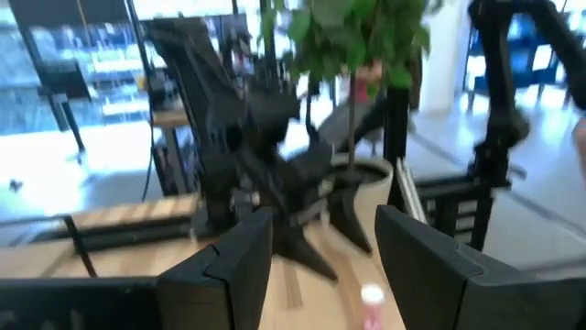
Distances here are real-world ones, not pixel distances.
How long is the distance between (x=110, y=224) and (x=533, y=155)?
11.800ft

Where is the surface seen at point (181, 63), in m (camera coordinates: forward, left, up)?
(0.456, 0.177, 0.161)

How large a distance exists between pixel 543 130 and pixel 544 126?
0.198m

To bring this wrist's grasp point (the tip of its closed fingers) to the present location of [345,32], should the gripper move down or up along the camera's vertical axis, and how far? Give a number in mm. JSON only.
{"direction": "up", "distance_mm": 173}

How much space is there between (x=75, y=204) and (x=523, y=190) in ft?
12.069

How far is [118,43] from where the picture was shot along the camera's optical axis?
3530 mm

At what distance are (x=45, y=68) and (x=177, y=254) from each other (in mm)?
4198

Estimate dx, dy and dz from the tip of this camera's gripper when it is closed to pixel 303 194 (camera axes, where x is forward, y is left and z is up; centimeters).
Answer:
(23.7, 0.1, -1.2)

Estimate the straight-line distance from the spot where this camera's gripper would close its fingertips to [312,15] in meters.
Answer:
0.282

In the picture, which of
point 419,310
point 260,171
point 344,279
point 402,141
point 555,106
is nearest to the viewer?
point 419,310

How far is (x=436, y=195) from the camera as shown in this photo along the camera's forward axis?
0.644 metres

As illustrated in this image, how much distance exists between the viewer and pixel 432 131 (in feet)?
12.044

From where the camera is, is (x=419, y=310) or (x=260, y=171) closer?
(x=419, y=310)

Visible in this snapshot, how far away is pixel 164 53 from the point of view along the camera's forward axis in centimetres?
47.3

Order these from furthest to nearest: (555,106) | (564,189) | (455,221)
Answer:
(555,106) > (564,189) > (455,221)

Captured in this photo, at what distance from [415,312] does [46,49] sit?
465.5 centimetres

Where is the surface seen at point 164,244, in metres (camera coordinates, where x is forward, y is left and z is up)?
(0.577, 0.257, -0.149)

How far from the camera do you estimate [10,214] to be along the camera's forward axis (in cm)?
243.2

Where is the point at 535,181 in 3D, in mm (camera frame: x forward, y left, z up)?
(2435, -1986, -118)

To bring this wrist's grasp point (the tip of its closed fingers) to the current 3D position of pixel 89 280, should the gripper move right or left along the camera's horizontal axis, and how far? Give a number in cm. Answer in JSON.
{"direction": "left", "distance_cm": 3.5}

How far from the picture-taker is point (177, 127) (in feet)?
5.927

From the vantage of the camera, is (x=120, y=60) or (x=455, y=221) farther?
(x=120, y=60)

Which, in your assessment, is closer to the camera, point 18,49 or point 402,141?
point 402,141

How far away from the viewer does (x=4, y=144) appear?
368.6 centimetres

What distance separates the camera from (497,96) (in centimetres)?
59.2

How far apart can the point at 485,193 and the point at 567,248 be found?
5.235 ft

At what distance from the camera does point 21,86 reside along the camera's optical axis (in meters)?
3.511
